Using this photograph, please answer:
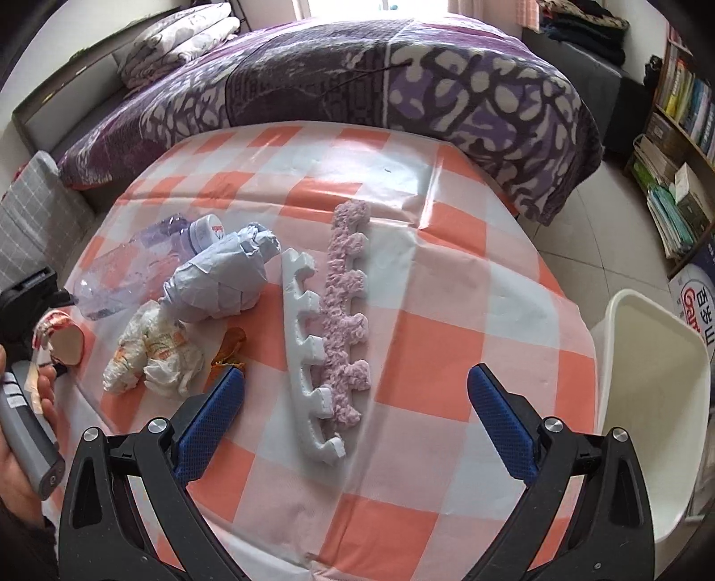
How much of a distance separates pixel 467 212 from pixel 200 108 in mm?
476

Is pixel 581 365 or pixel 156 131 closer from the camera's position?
pixel 581 365

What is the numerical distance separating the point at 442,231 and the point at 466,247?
0.022 metres

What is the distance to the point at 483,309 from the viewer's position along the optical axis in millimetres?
165

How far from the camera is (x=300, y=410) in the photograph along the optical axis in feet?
0.452

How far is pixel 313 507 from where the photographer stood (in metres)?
0.120

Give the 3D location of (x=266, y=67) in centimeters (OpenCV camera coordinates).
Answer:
(-13.8, -33.9, 29.5)

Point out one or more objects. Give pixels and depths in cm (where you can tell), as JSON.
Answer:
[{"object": "plastic bottle", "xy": [134, 268], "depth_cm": 22.2}, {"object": "crumpled paper ball", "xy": [223, 282], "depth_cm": 15.2}, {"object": "checked tablecloth", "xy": [429, 366], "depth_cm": 15.2}, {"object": "white bin", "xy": [648, 402]}, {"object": "white foam strip", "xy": [309, 357], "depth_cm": 14.4}]

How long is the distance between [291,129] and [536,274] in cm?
32.4

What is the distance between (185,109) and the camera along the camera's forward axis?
35.5 centimetres

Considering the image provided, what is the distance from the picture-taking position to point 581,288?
0.437 metres

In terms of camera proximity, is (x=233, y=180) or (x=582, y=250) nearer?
(x=233, y=180)

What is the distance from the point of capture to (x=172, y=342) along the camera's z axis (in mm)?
149

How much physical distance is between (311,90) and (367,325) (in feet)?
1.111

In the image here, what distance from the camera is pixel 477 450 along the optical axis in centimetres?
12.6

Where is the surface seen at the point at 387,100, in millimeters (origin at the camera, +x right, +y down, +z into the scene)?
(38, -248, 293)

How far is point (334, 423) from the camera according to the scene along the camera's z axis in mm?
136

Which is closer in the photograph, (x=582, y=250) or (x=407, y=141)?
(x=407, y=141)
